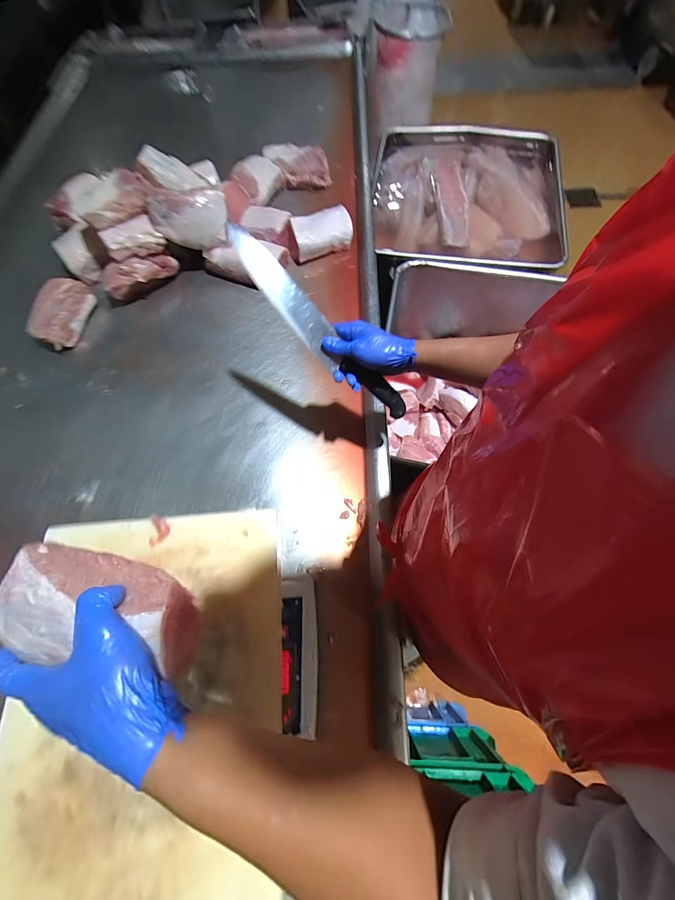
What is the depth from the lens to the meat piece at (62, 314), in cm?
78.3
